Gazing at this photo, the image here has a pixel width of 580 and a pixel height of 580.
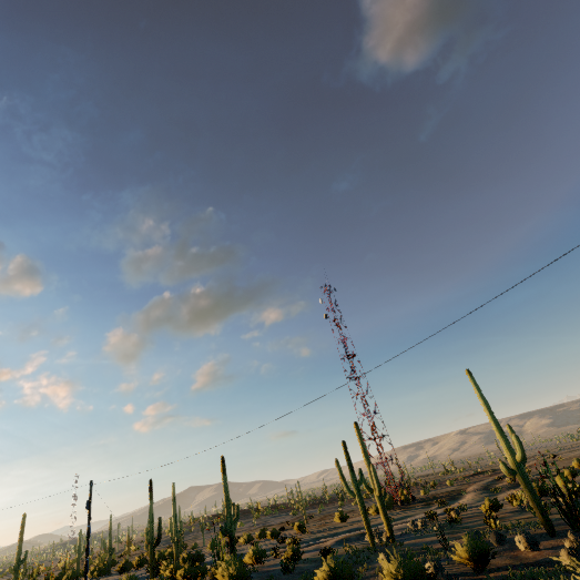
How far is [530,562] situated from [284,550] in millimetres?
31999

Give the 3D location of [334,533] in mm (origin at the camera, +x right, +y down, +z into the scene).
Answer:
(5848, 33623, 51297)

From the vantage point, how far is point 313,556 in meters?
33.7

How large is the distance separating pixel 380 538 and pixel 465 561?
1655cm

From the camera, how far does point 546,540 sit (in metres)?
23.0

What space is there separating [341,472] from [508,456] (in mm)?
14077

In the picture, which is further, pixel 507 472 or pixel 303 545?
pixel 303 545

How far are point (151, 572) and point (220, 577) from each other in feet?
34.3

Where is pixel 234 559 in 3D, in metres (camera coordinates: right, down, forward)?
(-4.82, 22.68, 31.03)

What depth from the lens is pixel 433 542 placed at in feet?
96.2

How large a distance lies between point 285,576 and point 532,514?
21.1 meters

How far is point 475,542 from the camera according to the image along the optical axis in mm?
19656

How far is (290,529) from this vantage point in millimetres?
81653

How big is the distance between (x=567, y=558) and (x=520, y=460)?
8.55 metres

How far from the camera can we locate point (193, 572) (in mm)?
32793

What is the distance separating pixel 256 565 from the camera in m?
35.3

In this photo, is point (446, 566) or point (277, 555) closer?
point (446, 566)

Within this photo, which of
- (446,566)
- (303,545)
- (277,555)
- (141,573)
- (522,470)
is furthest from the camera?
(141,573)

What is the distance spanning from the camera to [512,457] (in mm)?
25414

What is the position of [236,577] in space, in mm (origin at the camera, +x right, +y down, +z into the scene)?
(-3836, 20022, 25786)

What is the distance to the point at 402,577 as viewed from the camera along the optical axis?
56.8 ft

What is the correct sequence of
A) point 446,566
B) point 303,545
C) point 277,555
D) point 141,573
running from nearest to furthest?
point 446,566 → point 277,555 → point 303,545 → point 141,573
